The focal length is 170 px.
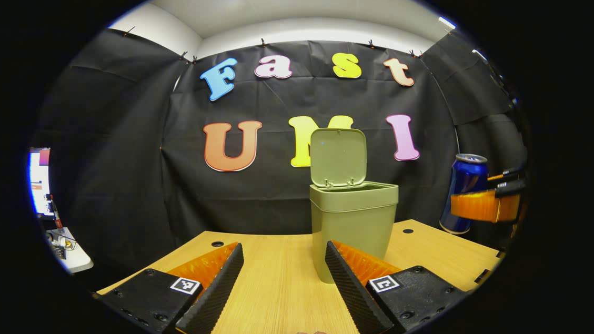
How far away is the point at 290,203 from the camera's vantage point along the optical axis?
776 mm

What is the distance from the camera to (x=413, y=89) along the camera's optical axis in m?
0.808

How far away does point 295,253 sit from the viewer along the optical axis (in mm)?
519

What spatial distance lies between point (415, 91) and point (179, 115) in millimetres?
1469

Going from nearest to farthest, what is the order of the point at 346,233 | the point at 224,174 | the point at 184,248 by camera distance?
1. the point at 346,233
2. the point at 184,248
3. the point at 224,174

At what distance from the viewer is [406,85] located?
81.8cm

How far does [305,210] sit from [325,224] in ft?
1.561

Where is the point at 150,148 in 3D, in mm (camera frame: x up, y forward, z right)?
(121, 598, -722)

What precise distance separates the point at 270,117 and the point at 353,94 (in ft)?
1.639

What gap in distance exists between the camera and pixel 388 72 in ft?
2.762

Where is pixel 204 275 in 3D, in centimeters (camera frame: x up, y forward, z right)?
(-7.8, 7.4, -5.8)

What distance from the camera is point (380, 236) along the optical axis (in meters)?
0.309

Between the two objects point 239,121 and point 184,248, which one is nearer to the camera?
point 184,248

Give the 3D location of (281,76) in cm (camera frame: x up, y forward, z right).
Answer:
(61.2, 85.8, -8.3)

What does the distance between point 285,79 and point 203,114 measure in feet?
1.703

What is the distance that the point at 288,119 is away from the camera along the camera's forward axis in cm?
84.4

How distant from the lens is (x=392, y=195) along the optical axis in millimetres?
312

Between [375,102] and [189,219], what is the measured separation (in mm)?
1254

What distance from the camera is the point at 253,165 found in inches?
30.79

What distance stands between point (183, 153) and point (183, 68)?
72.4 centimetres

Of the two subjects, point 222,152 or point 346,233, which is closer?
point 346,233

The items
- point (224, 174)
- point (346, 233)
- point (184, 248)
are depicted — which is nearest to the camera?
point (346, 233)
